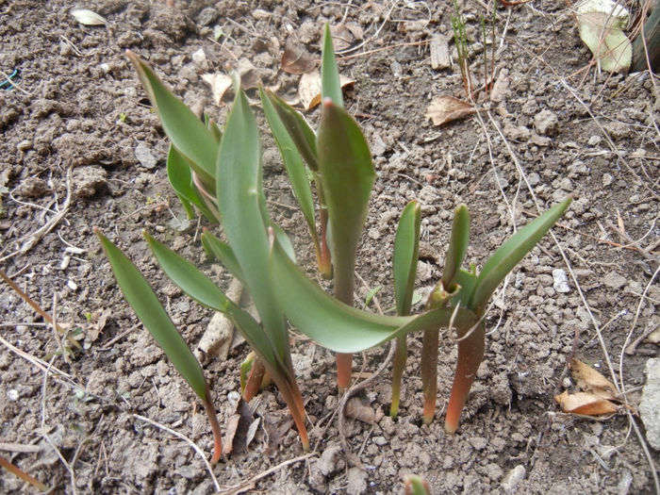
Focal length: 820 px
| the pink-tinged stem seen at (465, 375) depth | 353 mm |
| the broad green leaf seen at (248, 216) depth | 314 mm |
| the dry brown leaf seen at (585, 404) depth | 385 mm |
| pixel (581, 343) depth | 415 mm |
